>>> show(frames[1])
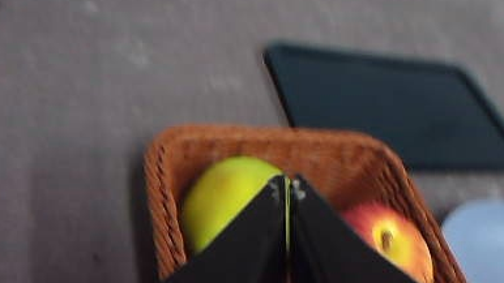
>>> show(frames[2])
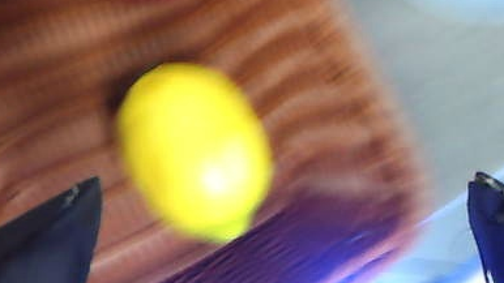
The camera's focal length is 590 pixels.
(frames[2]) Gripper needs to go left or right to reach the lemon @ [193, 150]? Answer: left
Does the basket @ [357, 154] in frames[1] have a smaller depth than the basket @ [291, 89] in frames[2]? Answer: no
